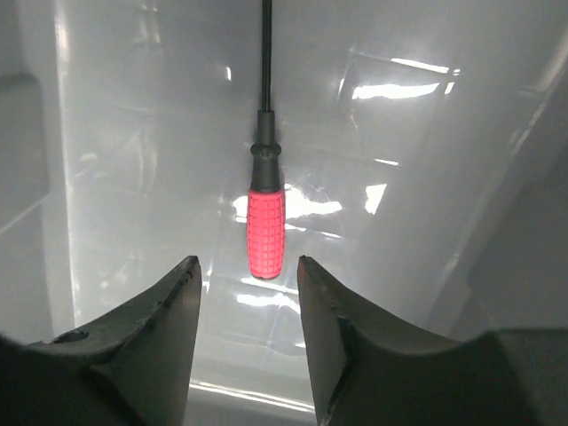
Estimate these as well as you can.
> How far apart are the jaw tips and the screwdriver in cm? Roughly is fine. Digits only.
6
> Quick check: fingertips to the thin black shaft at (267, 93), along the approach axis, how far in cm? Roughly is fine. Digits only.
9
